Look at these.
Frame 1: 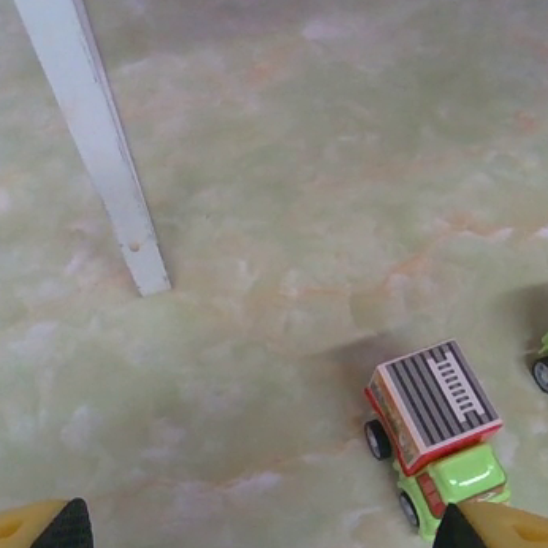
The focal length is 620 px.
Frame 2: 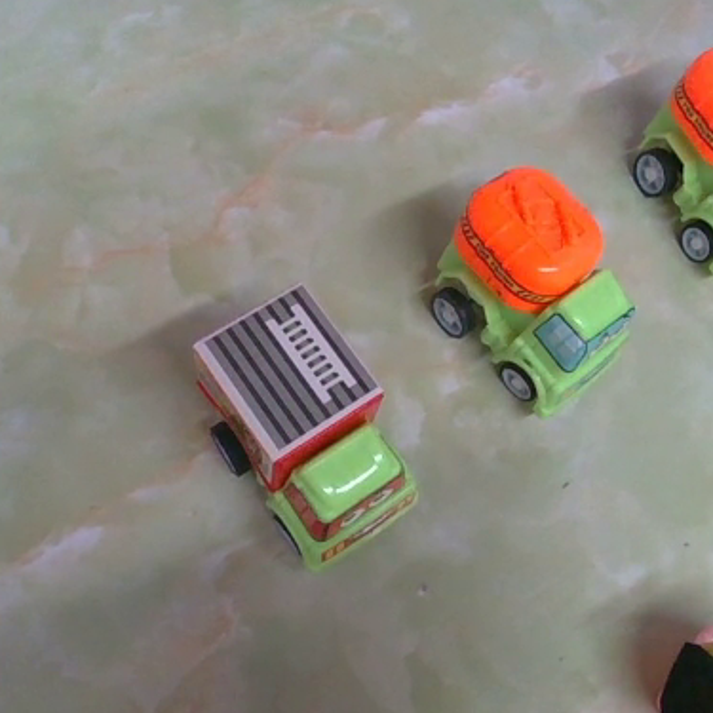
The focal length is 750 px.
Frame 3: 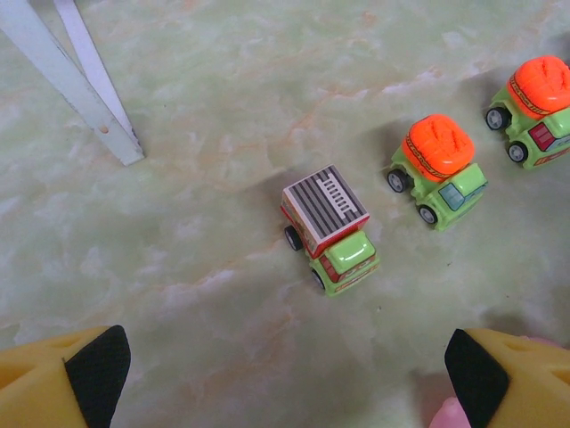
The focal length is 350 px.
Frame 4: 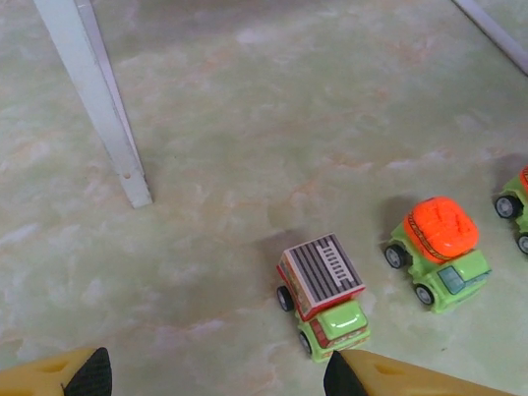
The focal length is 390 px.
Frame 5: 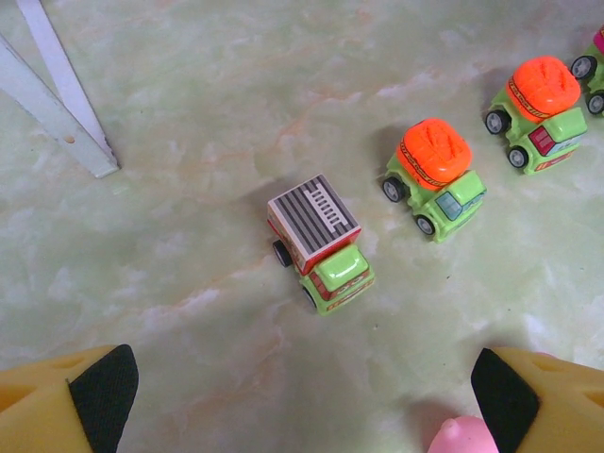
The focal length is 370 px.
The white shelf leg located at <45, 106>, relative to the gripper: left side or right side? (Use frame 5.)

Left, judging by the image.

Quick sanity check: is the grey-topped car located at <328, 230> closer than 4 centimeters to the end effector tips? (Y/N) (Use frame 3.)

N

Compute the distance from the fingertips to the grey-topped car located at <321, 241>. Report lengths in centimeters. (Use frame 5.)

It measures 5.2 centimeters.

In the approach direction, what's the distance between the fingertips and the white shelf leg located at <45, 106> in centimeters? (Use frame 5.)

Around 6.8 centimeters to go.

